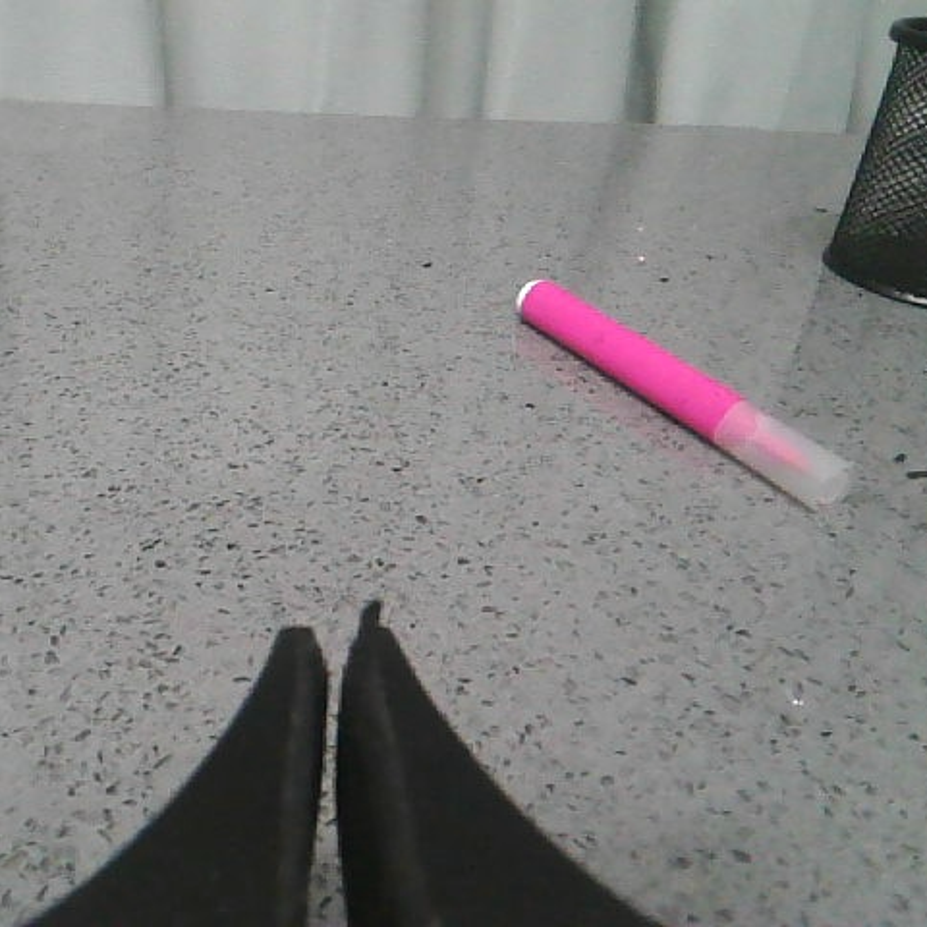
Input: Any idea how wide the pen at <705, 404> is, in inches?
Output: 0.6in
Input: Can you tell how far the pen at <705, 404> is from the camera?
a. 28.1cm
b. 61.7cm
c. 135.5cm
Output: a
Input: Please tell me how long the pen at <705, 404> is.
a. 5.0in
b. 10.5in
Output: a
